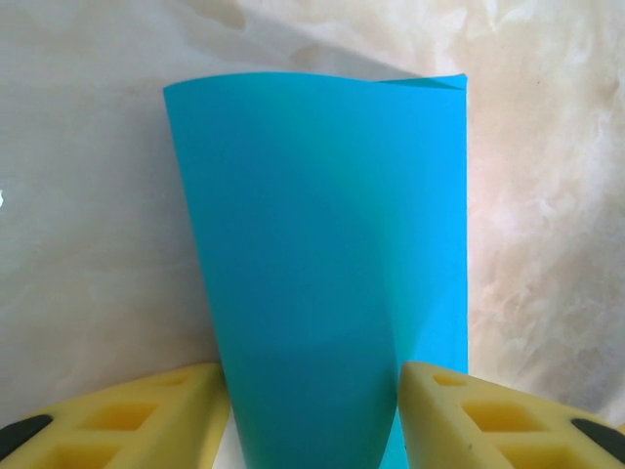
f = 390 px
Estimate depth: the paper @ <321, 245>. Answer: Roughly 0.084 meters.
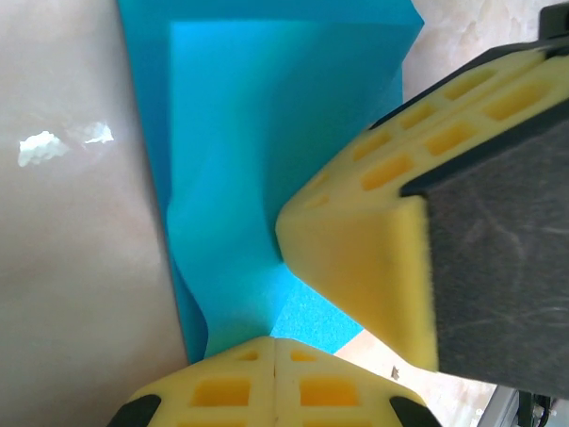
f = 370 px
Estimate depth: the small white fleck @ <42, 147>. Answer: Roughly 0.055 meters.
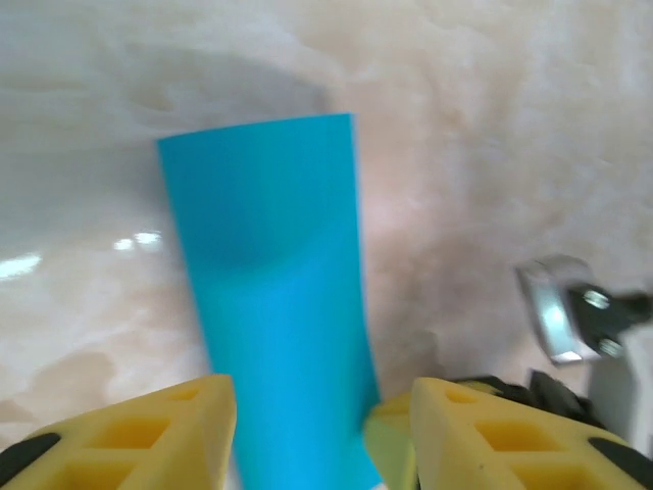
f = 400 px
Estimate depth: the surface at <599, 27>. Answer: Roughly 0.279 meters.
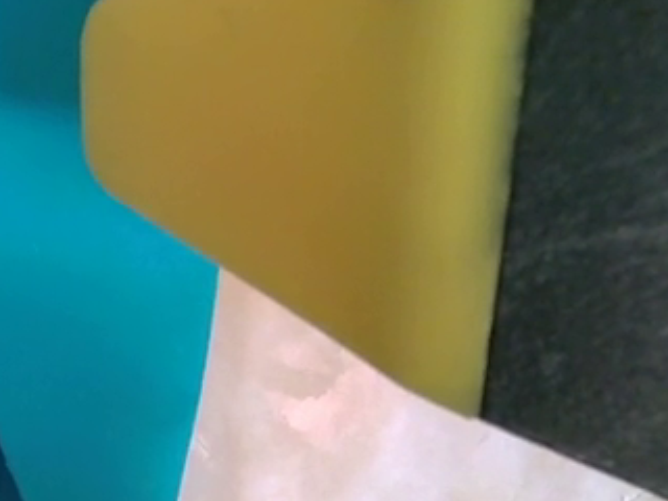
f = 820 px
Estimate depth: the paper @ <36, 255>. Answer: Roughly 0.084 meters.
